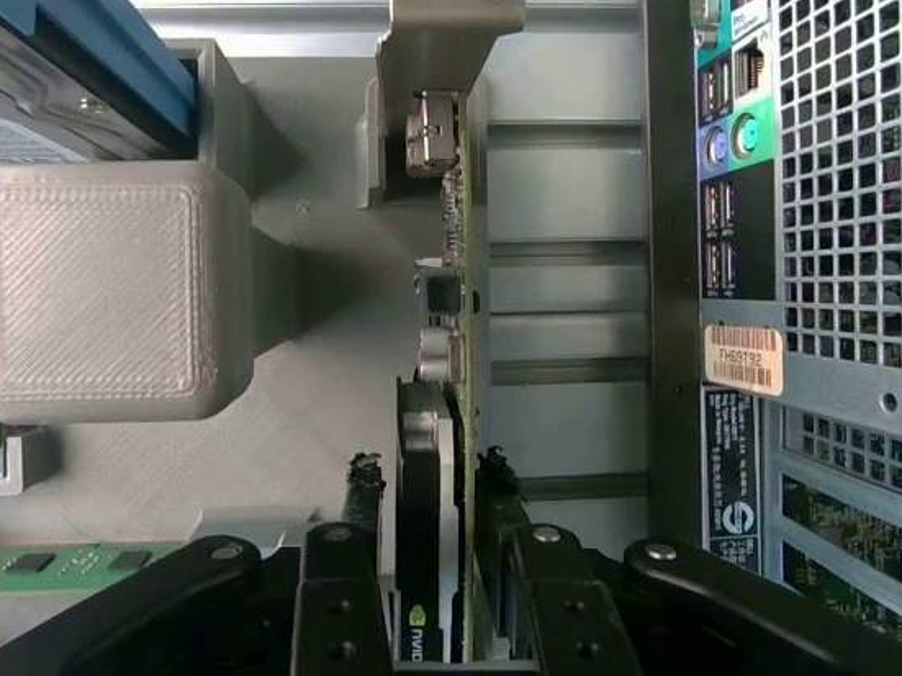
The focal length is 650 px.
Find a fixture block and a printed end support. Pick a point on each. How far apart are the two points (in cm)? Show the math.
Fixture block: at (90, 292), depth ≈ 6.8 cm
Printed end support: at (444, 13), depth ≈ 9.0 cm
Gap in the image plane ≈ 5.5 cm
Depth gap = 9.0 − 6.8 = 2.2 cm
Distance = √(gap in the image plane² + depth gap²) = √(5.5² + 2.2²) = 5.9 cm
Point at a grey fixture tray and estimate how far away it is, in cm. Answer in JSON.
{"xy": [320, 432], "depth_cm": 20.9}
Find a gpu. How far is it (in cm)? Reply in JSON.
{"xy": [431, 527], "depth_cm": 13.5}
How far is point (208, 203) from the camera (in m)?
0.070
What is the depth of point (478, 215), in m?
0.215
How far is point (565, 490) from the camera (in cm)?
21.8
